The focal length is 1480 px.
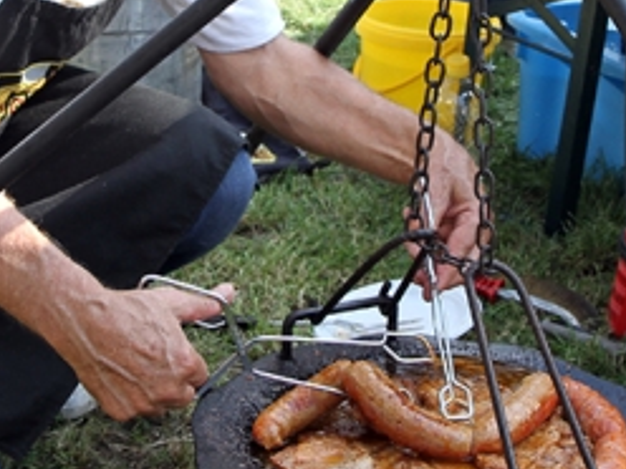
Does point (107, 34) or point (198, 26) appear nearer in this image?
point (198, 26)

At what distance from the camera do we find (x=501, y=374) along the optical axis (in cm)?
257

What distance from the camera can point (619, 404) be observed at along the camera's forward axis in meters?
2.56

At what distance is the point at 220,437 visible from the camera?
2.34m

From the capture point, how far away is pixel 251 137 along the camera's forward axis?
2.90m

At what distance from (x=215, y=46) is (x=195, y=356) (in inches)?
31.7

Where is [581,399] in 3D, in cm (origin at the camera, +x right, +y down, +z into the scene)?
(41, 25, 235)

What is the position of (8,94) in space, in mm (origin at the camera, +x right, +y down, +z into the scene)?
(-538, -247, 2586)

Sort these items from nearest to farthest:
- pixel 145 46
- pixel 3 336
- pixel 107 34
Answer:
pixel 145 46 < pixel 3 336 < pixel 107 34

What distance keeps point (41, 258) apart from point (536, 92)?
2.36 m

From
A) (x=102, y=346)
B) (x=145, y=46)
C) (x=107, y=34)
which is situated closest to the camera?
(x=145, y=46)

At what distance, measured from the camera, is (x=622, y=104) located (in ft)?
13.3

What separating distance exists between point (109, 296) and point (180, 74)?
6.04 ft

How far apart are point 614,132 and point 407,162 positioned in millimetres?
1586

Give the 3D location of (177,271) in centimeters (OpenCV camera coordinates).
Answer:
(-29, 8, 320)

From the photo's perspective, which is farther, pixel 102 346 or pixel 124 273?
pixel 124 273

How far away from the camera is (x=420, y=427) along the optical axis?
2.22 m

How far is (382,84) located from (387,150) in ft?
4.68

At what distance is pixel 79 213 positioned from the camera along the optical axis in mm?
2536

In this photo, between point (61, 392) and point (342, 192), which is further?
point (342, 192)

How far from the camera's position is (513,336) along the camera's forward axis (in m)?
3.36

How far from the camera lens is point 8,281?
2150mm

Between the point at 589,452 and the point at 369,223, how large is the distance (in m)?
1.85
